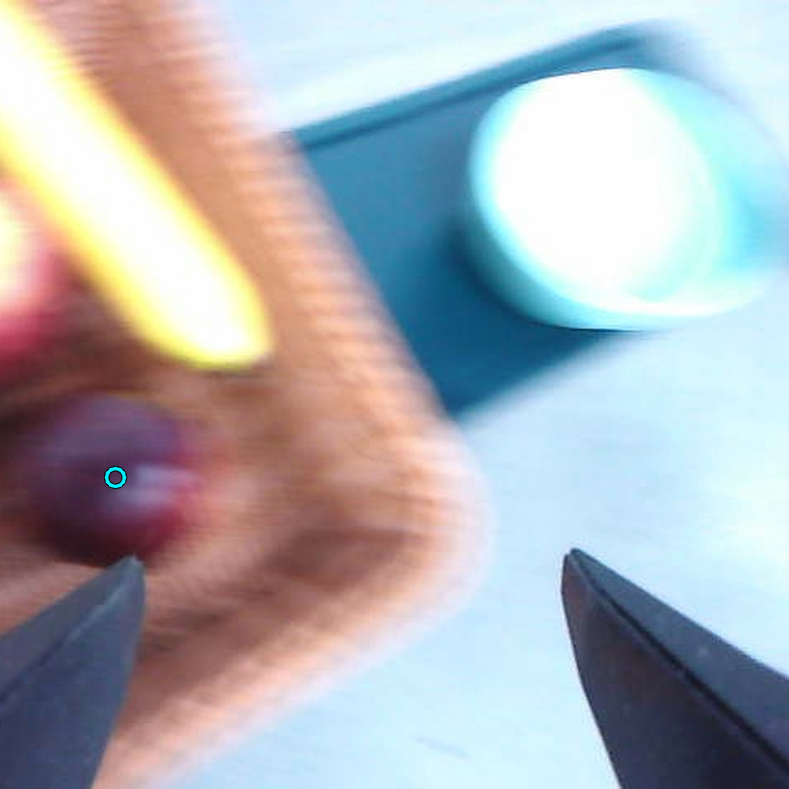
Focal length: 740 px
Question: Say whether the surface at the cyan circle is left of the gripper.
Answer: yes

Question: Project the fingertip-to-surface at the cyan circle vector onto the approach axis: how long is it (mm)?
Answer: 95 millimeters

